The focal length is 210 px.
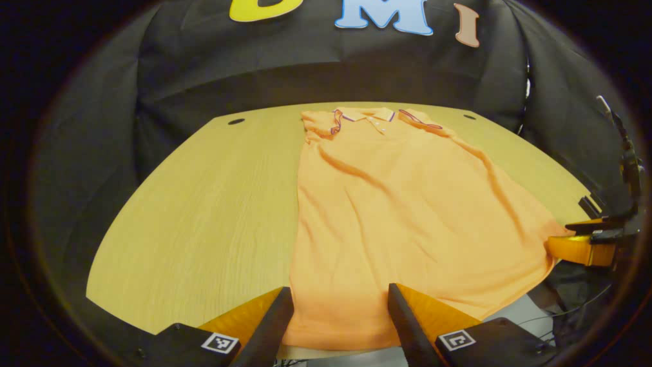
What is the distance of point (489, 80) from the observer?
2.134ft

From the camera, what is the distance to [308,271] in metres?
0.17

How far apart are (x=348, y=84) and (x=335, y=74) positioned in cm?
6.7

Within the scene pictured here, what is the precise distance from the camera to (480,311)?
4.25 inches

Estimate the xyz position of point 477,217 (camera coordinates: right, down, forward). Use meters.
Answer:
(0.193, 0.045, 0.208)

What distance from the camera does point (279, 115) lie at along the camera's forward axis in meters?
0.62

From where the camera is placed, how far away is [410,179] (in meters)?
0.28

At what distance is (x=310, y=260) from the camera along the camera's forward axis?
17.7 cm

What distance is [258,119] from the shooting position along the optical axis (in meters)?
0.62

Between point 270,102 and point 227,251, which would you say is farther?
point 270,102

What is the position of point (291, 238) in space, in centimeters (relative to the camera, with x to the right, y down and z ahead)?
(-3.7, 6.4, 20.6)

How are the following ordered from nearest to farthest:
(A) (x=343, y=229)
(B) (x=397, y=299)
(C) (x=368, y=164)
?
1. (B) (x=397, y=299)
2. (A) (x=343, y=229)
3. (C) (x=368, y=164)

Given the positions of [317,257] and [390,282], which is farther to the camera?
[317,257]

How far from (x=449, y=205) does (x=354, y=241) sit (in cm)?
14.2

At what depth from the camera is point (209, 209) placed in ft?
0.83

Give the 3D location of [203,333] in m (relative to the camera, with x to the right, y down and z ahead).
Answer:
(-0.060, 0.076, 0.057)

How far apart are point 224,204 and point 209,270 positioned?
0.11 metres

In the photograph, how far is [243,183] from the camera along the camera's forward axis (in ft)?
0.99

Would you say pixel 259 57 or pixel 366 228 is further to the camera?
pixel 259 57

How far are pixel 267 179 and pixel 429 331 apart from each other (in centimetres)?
29.2

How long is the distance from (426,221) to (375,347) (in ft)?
0.53

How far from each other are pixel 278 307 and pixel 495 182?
36.1cm

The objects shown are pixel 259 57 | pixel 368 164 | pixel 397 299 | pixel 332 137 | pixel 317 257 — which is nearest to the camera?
pixel 397 299
